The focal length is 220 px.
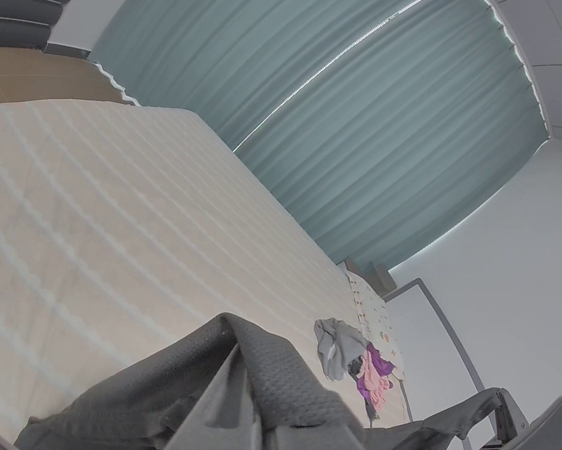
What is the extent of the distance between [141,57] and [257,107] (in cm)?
107.9

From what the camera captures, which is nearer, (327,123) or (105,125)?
(105,125)

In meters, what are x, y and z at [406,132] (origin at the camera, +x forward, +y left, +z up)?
(1.445, -0.933, 0.679)

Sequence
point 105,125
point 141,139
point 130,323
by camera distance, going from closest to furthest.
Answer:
point 130,323 < point 105,125 < point 141,139

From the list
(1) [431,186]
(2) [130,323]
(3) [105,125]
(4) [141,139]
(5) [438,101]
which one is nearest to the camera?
(2) [130,323]

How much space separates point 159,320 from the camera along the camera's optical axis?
32.3 cm

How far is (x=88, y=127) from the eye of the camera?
0.42m

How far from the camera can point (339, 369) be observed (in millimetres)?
599

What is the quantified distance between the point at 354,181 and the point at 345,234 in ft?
1.53

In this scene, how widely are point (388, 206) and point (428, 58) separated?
1.18m

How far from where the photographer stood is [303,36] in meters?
1.22

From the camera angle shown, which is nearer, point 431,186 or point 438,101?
point 438,101

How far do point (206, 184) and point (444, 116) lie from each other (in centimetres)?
176.1

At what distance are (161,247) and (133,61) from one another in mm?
1892

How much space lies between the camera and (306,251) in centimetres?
120.7

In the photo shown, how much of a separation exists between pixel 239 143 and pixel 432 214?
5.592ft

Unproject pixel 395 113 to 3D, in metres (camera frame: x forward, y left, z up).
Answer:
(1.395, -0.834, 0.798)

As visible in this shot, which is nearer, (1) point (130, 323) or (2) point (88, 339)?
(2) point (88, 339)

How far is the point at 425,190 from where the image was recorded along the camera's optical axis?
1619 millimetres

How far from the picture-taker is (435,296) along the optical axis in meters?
1.40

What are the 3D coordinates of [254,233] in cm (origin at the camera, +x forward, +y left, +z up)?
(82.6, 10.1, -3.1)

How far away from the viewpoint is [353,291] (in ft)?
4.71

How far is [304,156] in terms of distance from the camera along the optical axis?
62.30 inches
